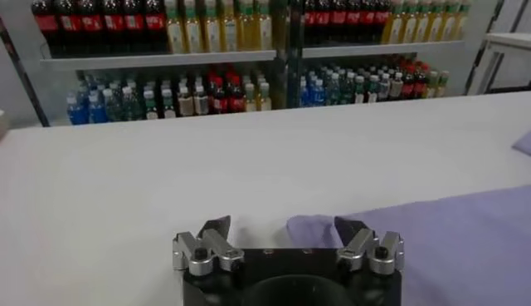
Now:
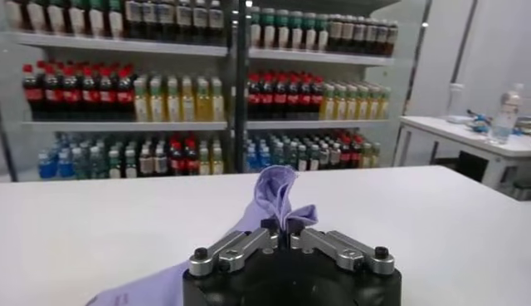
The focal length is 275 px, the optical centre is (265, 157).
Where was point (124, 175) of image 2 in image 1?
[161, 118]
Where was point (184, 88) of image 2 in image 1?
[224, 8]
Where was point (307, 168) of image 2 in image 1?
[364, 101]
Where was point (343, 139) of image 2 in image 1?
[406, 67]
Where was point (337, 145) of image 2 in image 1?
[399, 75]
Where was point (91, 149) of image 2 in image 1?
[123, 90]
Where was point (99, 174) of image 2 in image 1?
[136, 119]
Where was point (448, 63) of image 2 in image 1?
out of view
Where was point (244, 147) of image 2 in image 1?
[297, 82]
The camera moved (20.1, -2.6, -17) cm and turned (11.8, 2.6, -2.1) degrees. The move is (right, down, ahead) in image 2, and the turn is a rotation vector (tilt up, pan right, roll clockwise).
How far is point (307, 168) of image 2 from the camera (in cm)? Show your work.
In image 1: (364, 101)
Lens distortion: small
Corrected for the turn = (364, 101) rotated by (-11.8, -2.6, 2.1) degrees = (349, 162)
Shift in x = 349 − 307 = 42 px
Pixels from centre = 349 − 265 = 84 px
Depth = (focal length × move right − pixels from centre × move ahead) / shift = (275 × 20.1 − 84 × (-17)) / 42 = (5527.5 − (-1428)) / 42 = 6955.5 / 42 = 165.6 cm
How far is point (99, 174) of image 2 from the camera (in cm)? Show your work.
In image 1: (136, 119)
Lens distortion: small
Corrected for the turn = (136, 119) rotated by (-11.8, -2.6, 2.1) degrees = (122, 171)
Shift in x = 122 − 99 = 23 px
Pixels from centre = 122 − 265 = -143 px
Depth = (focal length × move right − pixels from centre × move ahead) / shift = (275 × 20.1 − (-143) × (-17)) / 23 = (5527.5 − 2431) / 23 = 3096.5 / 23 = 134.6 cm
